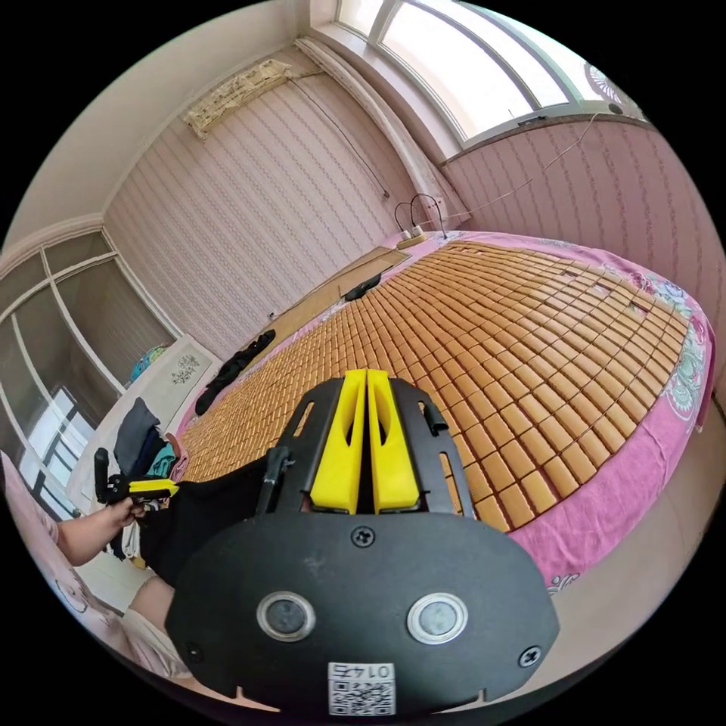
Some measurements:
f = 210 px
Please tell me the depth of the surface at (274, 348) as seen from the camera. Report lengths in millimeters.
~1012 millimeters
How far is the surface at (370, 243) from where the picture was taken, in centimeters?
~150.8 centimeters
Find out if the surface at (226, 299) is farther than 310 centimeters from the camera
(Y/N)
N
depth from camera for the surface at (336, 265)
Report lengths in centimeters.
~156.2 centimeters
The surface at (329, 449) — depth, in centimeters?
~7.4 centimeters
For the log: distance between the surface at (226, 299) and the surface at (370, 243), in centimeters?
~127.6 centimeters
